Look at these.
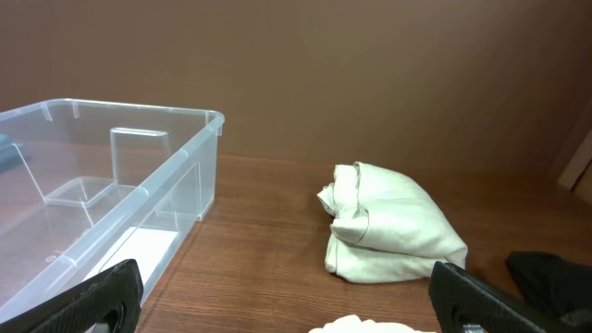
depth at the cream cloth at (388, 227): 32.8 cm.
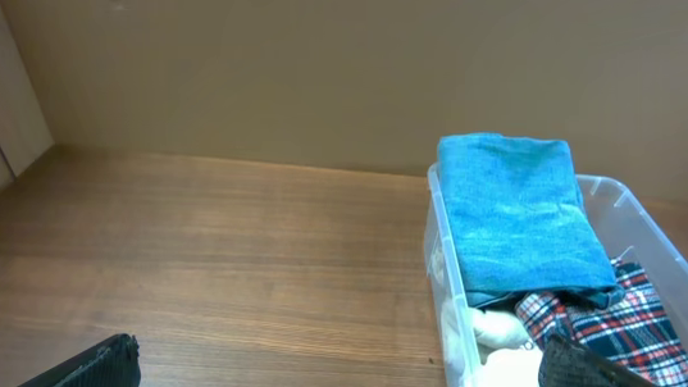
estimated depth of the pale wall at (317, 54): 64.5 cm.
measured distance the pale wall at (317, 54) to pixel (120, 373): 61.2 cm.
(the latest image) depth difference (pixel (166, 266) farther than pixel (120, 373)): 48.1 cm.
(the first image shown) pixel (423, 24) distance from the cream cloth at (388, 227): 37.0 cm.
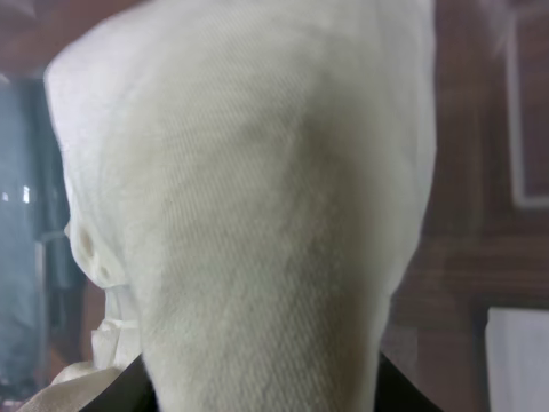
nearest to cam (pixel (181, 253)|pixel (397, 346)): Pixel (181, 253).
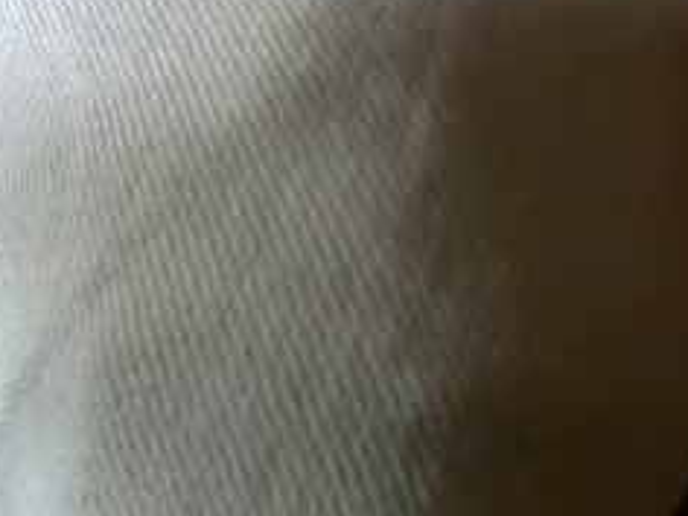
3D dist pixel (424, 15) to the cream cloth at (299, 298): 2.1 cm.
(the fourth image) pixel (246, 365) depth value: 6.2 cm.
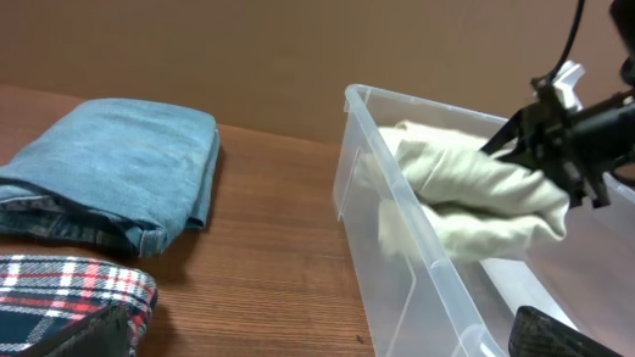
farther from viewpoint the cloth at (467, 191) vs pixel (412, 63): Pixel (412, 63).
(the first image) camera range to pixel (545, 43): 50.3 cm.
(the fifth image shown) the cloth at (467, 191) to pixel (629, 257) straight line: 18.5 cm.
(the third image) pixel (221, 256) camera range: 6.6 cm.
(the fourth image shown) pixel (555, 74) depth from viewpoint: 6.7 cm.
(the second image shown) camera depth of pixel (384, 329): 51.2 cm.
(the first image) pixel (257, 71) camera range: 55.4 cm.
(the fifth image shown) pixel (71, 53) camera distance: 53.6 cm.
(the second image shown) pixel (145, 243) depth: 59.9 cm.
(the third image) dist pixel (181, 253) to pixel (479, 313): 13.8 cm.
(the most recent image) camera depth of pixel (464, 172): 32.6 cm.
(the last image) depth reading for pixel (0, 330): 21.7 cm.
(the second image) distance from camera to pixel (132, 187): 69.3 cm.
